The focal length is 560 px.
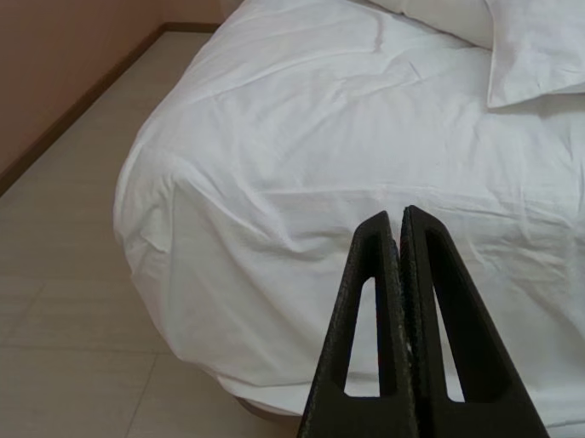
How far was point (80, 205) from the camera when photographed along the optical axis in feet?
4.722

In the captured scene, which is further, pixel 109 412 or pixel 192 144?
pixel 109 412

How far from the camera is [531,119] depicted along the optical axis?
0.487 metres

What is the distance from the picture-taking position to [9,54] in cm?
154.2

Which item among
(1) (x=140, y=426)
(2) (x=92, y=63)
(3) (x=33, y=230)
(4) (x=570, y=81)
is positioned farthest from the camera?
(2) (x=92, y=63)

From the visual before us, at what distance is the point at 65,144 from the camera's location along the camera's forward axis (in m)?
1.712

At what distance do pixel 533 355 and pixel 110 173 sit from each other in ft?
4.308

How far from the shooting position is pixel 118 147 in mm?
1692

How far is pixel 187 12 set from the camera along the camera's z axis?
8.718 ft

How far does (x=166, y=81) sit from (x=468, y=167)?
184.6cm

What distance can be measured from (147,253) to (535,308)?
0.354m

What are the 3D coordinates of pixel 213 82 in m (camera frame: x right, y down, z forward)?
(-0.078, -0.137, 0.582)

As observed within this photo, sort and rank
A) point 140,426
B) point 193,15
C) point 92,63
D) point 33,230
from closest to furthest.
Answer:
point 140,426
point 33,230
point 92,63
point 193,15

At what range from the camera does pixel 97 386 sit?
0.970m

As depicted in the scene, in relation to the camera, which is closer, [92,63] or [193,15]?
[92,63]

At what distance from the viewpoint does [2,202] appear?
1458mm

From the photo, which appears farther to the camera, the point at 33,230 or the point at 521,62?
the point at 33,230

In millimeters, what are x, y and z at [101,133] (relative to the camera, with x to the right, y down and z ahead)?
(-570, -255, 1759)

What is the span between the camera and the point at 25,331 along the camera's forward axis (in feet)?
3.566

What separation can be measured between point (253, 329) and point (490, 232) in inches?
9.28

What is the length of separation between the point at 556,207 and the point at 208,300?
1.046 feet

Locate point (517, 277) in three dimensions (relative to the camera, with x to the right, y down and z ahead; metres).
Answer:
(0.195, 0.051, 0.461)

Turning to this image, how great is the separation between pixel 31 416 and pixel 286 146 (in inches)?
28.22
